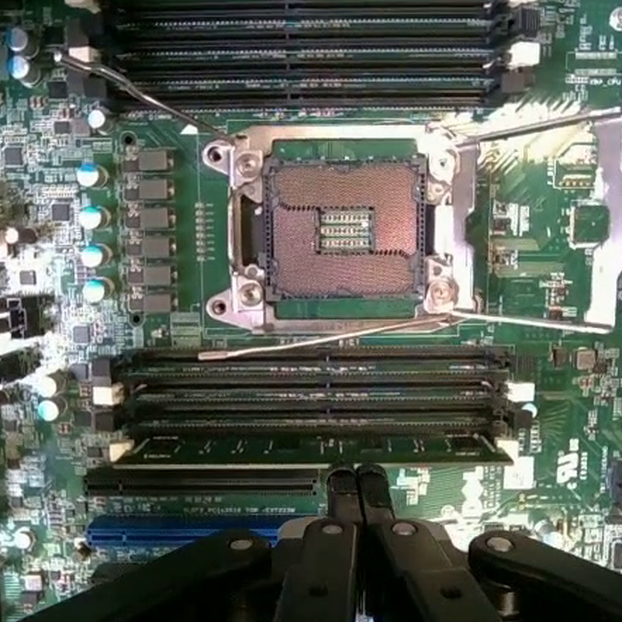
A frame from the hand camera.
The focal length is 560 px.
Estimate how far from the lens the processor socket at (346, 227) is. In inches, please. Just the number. 8
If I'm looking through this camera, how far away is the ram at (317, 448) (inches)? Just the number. 8
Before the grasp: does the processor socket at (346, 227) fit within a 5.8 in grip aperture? yes
